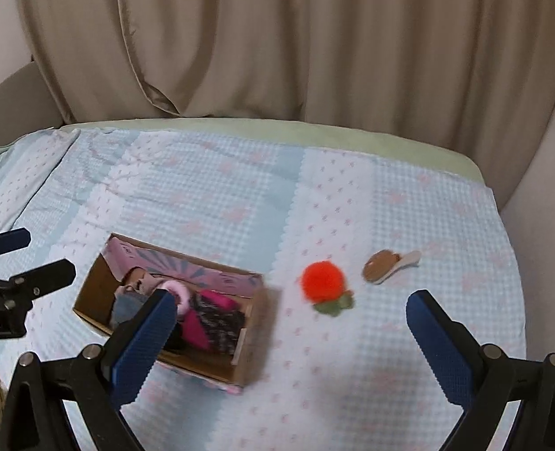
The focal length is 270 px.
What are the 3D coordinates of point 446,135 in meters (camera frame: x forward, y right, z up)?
(0.718, 0.540, 0.282)

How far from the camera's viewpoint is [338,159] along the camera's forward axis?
0.645 meters

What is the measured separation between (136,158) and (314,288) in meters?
0.649

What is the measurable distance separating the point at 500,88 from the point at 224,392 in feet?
3.185

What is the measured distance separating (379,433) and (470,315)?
10.12 inches

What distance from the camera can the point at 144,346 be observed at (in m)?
0.081

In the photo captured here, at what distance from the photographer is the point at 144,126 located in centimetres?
85.2

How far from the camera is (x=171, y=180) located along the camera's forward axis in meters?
0.652

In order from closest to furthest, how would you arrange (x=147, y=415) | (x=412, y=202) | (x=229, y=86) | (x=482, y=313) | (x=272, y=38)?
(x=147, y=415), (x=482, y=313), (x=412, y=202), (x=272, y=38), (x=229, y=86)

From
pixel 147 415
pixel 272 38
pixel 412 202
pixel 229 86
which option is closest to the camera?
pixel 147 415

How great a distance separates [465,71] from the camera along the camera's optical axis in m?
0.553

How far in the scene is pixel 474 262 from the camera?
443 mm

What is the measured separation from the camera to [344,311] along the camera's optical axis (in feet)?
1.398

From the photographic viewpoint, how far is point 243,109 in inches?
31.96

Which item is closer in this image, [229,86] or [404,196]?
[404,196]

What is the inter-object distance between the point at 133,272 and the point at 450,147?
96.4 cm

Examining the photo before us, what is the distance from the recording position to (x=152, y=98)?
2.641 ft

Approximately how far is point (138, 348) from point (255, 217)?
0.487 metres

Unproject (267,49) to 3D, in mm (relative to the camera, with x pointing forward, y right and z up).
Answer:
(658, -34, 500)

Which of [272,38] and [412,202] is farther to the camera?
[272,38]

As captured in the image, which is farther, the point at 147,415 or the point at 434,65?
the point at 434,65

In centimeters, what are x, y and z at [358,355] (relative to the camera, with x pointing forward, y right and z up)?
(37.7, 12.4, -20.4)

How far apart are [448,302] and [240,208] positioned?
45.6 centimetres
